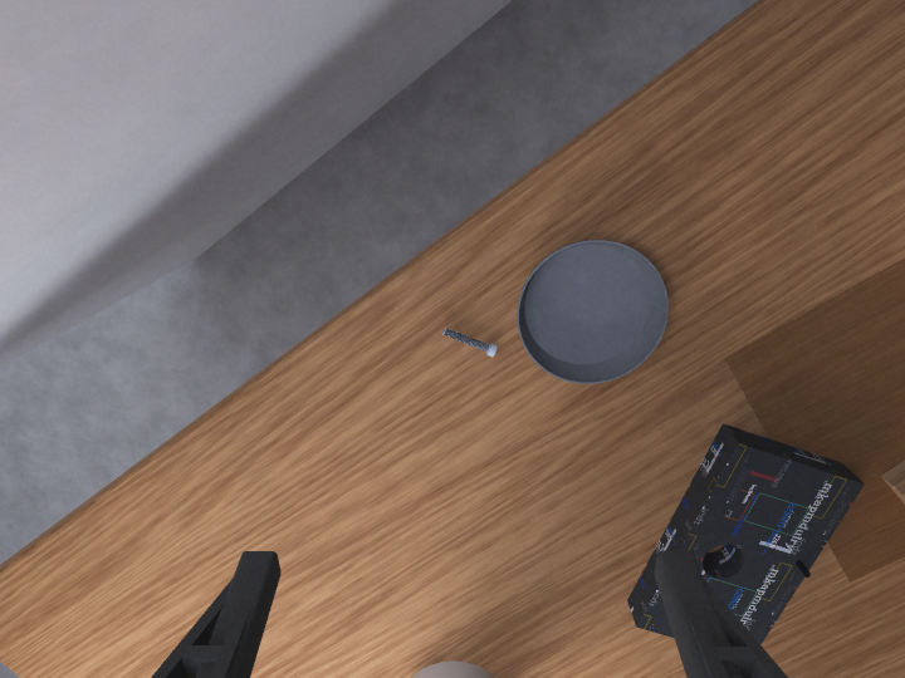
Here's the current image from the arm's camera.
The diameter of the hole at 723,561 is 3.0 cm.
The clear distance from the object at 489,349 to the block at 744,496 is 17.6 cm.
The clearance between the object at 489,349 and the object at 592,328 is 2.0 cm.
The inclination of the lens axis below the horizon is 71°.
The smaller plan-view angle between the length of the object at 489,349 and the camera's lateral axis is 22°.
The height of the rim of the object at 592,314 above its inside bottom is 1.9 cm.
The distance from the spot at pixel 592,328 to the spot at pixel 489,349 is 7.2 cm.
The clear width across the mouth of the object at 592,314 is 9.6 cm.
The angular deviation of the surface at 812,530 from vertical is 90°.
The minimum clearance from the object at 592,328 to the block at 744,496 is 8.9 cm.
